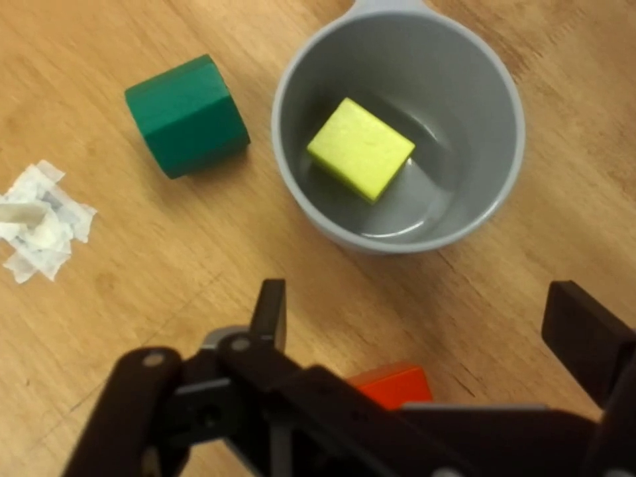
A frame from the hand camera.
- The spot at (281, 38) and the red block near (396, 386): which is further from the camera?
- Probably the spot at (281, 38).
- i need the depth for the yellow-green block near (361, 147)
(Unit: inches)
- 7.4 in or so.
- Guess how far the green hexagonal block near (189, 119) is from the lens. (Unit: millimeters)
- It's roughly 184 mm from the lens.
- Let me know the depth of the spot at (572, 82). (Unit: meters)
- Estimated at 0.230 m.
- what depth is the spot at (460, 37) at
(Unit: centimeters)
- Approximately 17.0 cm.
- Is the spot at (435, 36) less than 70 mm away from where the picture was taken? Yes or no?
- no
